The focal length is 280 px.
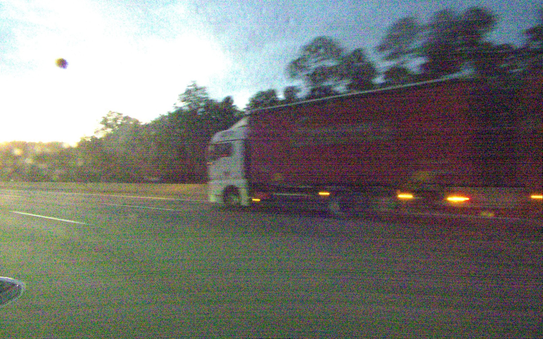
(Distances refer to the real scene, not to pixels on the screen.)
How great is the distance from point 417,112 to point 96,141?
67625 millimetres

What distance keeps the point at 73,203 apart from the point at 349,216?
14126mm

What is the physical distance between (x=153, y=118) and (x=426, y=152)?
70.9 m

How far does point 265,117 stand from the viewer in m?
12.0

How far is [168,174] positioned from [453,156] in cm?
6972

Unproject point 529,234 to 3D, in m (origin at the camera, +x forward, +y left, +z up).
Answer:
(6.92, -6.42, -1.43)

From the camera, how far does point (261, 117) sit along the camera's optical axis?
451 inches

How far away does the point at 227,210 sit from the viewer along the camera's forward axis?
11647 millimetres

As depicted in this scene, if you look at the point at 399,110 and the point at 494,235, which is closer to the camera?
the point at 494,235

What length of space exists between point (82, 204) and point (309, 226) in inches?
473

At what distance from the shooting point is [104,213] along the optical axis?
10.7 meters

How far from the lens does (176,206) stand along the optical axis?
43.6 feet

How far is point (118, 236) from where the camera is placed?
6.74 metres

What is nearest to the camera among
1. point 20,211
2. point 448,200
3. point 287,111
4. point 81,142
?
point 448,200

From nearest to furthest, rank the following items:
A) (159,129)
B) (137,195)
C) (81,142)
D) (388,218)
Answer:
1. (388,218)
2. (137,195)
3. (81,142)
4. (159,129)

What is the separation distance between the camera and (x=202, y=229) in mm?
7640

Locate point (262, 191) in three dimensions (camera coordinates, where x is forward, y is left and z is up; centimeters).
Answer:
(1105, 39, -64)

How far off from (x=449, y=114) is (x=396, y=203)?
2767 millimetres

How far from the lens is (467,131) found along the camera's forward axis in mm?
7415

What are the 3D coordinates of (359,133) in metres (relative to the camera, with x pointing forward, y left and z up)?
(8.91, -2.83, 1.28)

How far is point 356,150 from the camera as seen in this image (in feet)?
29.4

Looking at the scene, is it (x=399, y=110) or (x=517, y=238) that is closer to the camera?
(x=517, y=238)

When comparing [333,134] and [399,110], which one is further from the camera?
[333,134]
